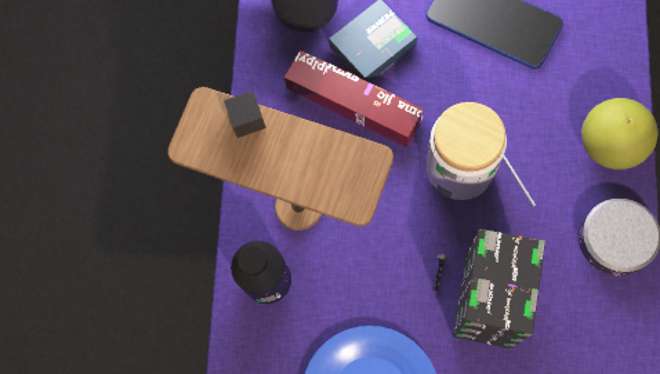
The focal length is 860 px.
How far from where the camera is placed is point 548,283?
1.007m

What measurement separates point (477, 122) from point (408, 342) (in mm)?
262

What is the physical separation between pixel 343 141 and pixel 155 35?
1.180 metres

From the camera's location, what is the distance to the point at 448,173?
0.950 metres

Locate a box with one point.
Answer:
(354, 98)

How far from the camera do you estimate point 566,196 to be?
103.3 centimetres

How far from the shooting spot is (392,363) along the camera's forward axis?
38.90 inches

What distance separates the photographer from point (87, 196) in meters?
1.817

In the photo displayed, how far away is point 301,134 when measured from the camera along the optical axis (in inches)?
33.39

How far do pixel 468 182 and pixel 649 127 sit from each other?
21.4 cm

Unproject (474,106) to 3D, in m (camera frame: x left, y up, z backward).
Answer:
(-0.156, 0.087, -0.938)

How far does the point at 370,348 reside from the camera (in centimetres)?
99.0

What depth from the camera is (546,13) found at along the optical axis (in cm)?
109.0

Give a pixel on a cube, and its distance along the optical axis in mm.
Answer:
(245, 113), 826 mm

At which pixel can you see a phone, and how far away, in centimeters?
(495, 20), 109.2 centimeters

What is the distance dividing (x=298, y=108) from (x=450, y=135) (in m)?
0.234

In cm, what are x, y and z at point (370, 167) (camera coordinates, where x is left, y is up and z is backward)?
(-3.9, 1.9, -83.5)
